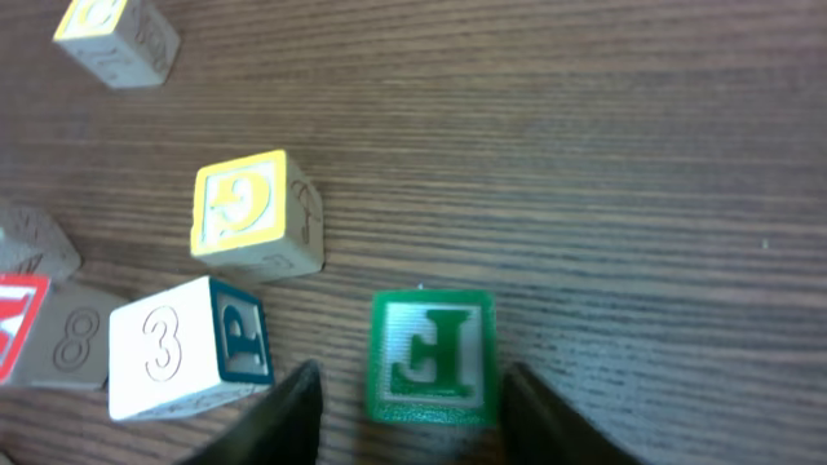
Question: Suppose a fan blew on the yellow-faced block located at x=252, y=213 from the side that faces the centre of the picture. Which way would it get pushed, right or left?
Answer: left

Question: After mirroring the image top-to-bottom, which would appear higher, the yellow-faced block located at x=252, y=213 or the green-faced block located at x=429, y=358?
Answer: the green-faced block

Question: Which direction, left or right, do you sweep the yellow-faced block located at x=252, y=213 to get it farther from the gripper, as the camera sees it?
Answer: left

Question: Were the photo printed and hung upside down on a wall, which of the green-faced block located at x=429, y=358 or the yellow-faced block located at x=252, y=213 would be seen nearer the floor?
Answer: the yellow-faced block

